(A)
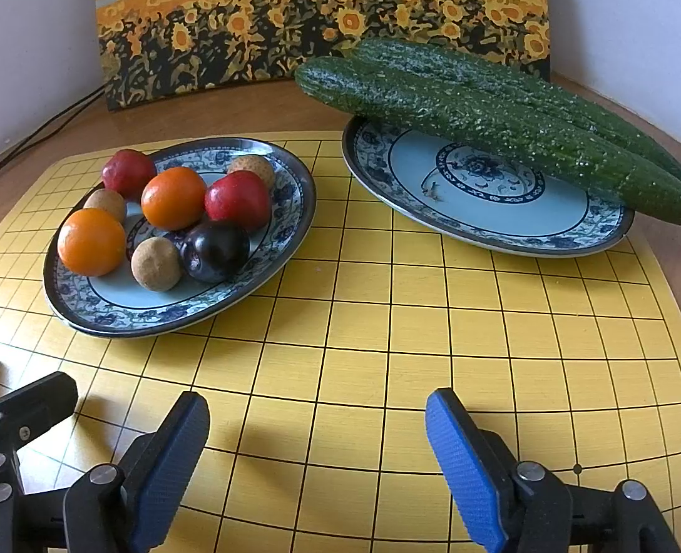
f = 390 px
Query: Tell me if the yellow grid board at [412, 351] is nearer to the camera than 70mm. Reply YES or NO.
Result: NO
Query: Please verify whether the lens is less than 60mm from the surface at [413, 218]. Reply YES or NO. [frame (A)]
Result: NO
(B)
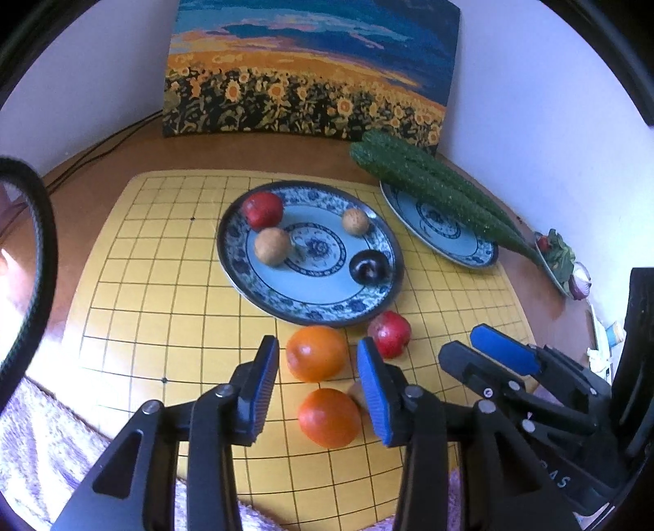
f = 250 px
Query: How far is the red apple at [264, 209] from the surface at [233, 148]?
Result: Just about 173mm.
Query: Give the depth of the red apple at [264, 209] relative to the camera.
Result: It's about 176mm away.
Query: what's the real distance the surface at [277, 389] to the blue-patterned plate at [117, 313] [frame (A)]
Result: About 80mm, straight-line.
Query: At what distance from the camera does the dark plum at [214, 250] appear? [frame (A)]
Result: The camera is 142mm from the dark plum at [214, 250].
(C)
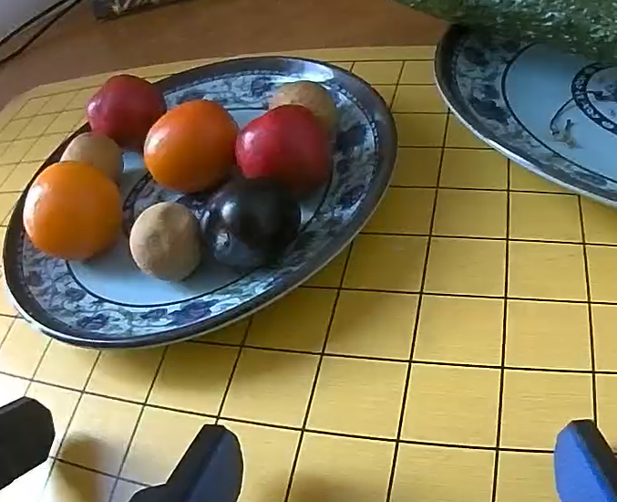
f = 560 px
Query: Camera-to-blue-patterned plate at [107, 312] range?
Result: The depth is 167mm.
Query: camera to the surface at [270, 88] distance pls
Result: The depth is 233mm.
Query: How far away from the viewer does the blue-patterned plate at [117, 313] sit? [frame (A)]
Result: The blue-patterned plate at [117, 313] sits about 147mm away.
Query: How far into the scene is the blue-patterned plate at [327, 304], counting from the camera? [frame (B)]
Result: That's 172mm.
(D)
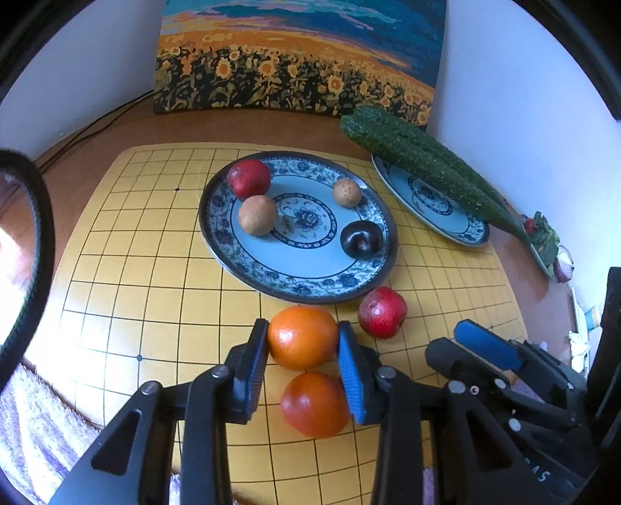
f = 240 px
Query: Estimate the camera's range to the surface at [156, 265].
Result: Roughly 134mm from the viewpoint.
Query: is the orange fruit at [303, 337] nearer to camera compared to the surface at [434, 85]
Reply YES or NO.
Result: YES
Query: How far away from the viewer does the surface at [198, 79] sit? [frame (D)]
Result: Maybe 237mm.
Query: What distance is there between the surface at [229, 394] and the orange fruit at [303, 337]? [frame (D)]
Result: About 42mm, straight-line.
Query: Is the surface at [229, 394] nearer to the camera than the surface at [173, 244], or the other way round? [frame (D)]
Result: The surface at [229, 394] is in front.
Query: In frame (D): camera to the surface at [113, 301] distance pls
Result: About 114mm from the camera.
